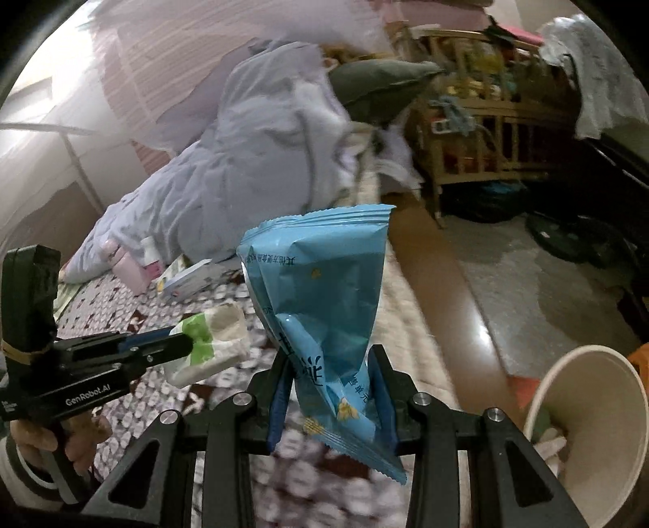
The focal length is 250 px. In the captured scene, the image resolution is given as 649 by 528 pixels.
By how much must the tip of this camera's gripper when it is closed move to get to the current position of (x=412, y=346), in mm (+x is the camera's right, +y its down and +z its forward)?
(62, 7, 44)

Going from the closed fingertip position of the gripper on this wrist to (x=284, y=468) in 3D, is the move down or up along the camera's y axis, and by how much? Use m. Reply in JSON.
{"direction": "down", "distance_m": 0.104}

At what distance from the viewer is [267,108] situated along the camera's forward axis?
0.860 feet

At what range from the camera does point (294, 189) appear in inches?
11.57

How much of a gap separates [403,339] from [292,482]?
13.9 cm

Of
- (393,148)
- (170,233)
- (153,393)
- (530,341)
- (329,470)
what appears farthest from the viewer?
(530,341)

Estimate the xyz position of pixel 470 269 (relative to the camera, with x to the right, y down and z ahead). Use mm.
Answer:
(509, -65, 781)

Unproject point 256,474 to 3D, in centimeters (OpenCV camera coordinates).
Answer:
(-5.9, 15.7, 16.2)

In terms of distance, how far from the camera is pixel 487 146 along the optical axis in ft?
2.293

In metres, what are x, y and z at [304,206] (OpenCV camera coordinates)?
(-0.029, -0.103, 0.307)

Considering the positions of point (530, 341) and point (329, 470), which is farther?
point (530, 341)

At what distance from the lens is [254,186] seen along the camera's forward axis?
0.968 ft

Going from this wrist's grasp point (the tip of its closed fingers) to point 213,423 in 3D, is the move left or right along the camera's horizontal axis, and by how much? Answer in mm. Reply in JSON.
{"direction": "left", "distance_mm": 36}

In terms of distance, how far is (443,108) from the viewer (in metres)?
0.607

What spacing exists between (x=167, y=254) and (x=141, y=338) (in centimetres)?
41.5

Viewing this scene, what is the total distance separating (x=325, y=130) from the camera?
0.242 meters

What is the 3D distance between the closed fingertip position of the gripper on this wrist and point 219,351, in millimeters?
86

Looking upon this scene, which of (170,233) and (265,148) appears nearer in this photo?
(265,148)

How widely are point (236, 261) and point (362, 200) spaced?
0.230 meters

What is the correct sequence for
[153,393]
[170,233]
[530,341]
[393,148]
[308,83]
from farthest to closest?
[530,341] > [170,233] > [393,148] > [153,393] > [308,83]

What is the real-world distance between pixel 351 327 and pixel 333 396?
0.080 feet

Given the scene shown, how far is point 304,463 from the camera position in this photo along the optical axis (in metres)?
0.154

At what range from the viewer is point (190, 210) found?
14.18 inches

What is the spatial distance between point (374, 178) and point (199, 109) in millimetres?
442

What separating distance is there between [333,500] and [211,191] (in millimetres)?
406

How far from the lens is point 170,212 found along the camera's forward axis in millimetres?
375

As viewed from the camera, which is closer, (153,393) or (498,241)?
(153,393)
